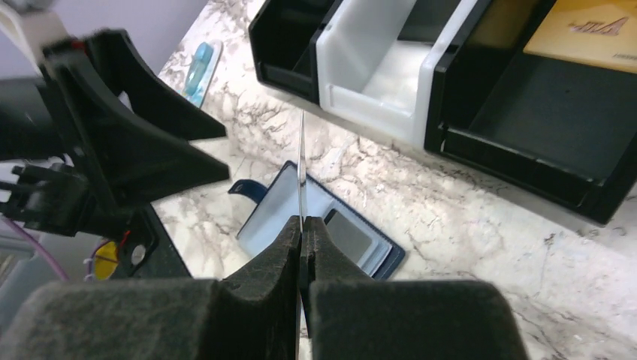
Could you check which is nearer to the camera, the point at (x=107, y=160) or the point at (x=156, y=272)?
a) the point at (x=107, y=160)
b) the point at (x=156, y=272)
a
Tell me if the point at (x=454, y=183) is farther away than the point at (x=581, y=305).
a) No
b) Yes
b
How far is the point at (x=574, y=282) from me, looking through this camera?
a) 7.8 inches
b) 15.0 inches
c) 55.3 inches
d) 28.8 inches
a
